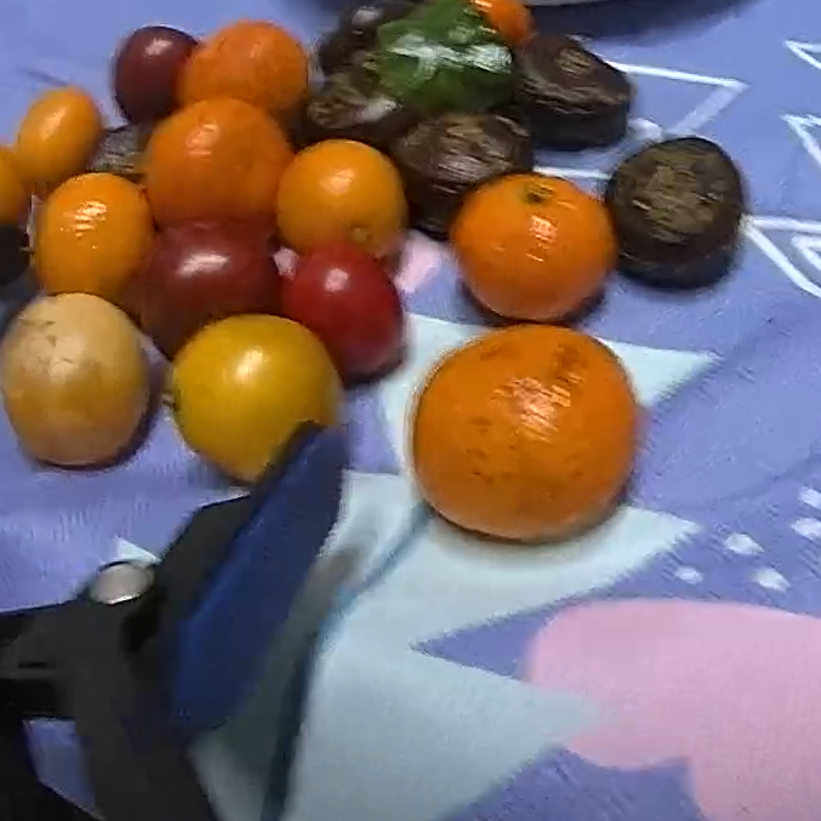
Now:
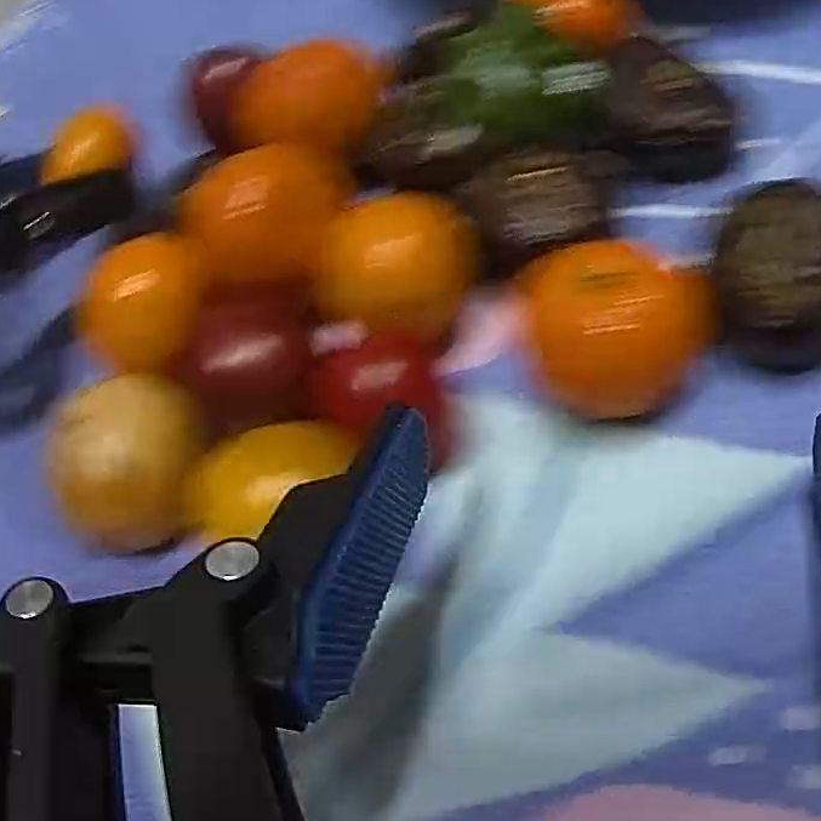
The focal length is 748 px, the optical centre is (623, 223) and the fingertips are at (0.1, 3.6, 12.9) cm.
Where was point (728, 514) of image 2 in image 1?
[649, 396]
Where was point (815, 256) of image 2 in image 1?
[716, 188]
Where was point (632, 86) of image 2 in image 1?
[544, 67]
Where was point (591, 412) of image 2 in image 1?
[520, 317]
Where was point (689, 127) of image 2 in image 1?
[592, 102]
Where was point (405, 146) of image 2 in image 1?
[345, 107]
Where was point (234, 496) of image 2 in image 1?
[216, 374]
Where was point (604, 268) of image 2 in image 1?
[543, 194]
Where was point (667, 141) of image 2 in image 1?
[575, 111]
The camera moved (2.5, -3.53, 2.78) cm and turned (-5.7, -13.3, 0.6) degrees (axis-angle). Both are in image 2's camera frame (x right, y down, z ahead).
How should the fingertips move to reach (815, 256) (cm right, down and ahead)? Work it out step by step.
Same point in image 1: (716, 188)
Lens distortion: small
With the camera's turn undone = (716, 188) rotated by (5.7, 13.3, -0.6) degrees = (902, 106)
Disparity in y = 106 − 256 = -150 px
Pixels from centre = 106 − 223 = -117 px
Depth = (focal length × move down − pixels from centre × move ahead) ÷ disparity = (748 × (-3.53) − (-117) × 2.78) ÷ (-150) = (-2640.44 − (-325.26)) ÷ (-150) = -2315.18 ÷ (-150) = 15.4 cm
Right of the camera = (x − centre x) × depth ÷ focal length = (815 − 623) × 15.4 ÷ 748 = 4.0 cm
Down from the camera = (y − centre y) × depth ÷ focal length = (256 − 223) × 15.4 ÷ 748 = 0.7 cm
From the fingertips = (right, down, depth) − fingertips = (4.0, 0.7, 15.4) − (0.1, 3.6, 12.9) = (3.9, -2.9, 2.5) cm
Between the fingers? no
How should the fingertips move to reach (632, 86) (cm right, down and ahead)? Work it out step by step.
Same point in image 1: (544, 67)
Lens distortion: small
With the camera's turn undone = (544, 67) rotated by (5.7, 13.3, -0.6) degrees = (717, -13)
Disparity in y = -13 − 86 = -99 px
Pixels from centre = -13 − 223 = -236 px
Depth = (focal length × move down − pixels from centre × move ahead) ÷ disparity = (748 × (-3.53) − (-236) × 2.78) ÷ (-99) = (-2640.44 − (-656.08)) ÷ (-99) = -1984.36 ÷ (-99) = 20.0 cm
Right of the camera = (x − centre x) × depth ÷ focal length = (632 − 623) × 20.0 ÷ 748 = 0.2 cm
Down from the camera = (y − centre y) × depth ÷ focal length = (86 − 223) × 20.0 ÷ 748 = -3.7 cm
From the fingertips = (right, down, depth) − fingertips = (0.2, -3.7, 20.0) − (0.1, 3.6, 12.9) = (0.1, -7.3, 7.1) cm
Between the fingers? no
